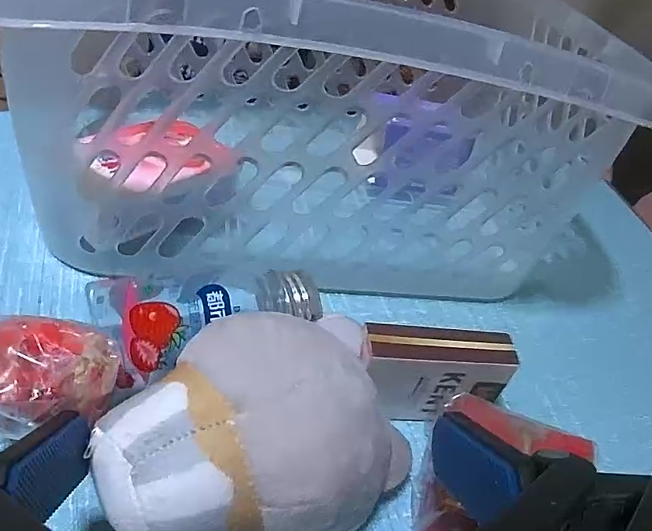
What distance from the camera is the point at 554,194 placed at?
9.09 inches

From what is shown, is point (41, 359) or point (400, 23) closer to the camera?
point (41, 359)

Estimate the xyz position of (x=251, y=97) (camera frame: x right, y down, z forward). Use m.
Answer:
(-0.023, -0.053, 0.178)

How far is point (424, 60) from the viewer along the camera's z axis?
0.536 ft

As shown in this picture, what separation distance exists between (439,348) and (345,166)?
71 millimetres

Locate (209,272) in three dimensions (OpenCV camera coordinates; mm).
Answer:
(-47, 3, 233)

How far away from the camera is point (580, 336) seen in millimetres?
273

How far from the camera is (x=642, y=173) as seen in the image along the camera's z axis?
1.108 meters

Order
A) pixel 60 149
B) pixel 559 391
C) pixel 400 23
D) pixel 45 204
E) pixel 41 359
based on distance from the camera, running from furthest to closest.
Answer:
pixel 559 391, pixel 45 204, pixel 60 149, pixel 400 23, pixel 41 359

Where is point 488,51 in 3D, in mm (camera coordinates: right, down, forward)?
(51, -65, 166)

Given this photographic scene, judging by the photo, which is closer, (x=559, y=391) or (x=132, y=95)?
(x=132, y=95)

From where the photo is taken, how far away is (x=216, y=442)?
0.126 metres

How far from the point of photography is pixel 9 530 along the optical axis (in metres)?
0.066

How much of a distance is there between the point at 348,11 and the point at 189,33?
44mm

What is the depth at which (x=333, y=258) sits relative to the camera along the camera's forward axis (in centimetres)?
23.8

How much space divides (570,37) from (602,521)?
0.856 ft

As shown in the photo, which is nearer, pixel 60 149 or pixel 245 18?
pixel 245 18

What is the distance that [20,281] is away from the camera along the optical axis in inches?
8.44

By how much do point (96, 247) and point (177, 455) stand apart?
11.9 cm

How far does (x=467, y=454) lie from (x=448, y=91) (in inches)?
4.53

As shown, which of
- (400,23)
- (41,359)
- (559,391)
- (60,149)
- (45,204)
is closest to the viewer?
(41,359)

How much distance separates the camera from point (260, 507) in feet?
0.421

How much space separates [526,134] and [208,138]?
0.113 metres
